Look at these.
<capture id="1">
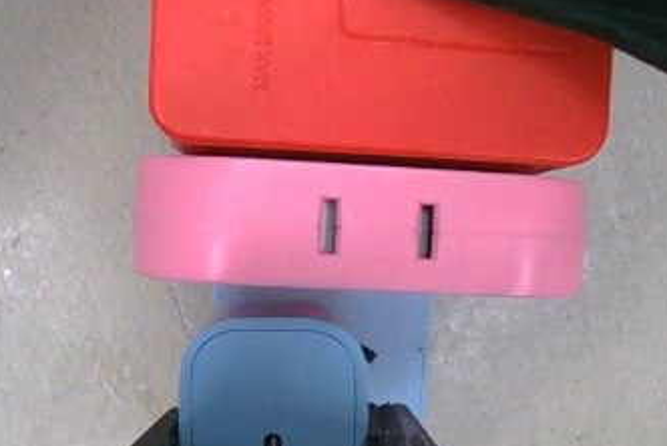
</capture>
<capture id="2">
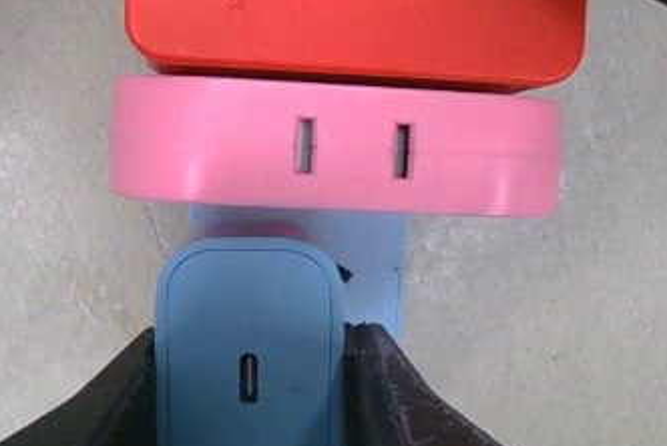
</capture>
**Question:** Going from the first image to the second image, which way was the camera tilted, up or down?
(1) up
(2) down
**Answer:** 2

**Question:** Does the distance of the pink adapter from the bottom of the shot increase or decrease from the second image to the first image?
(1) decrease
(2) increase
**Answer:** 1

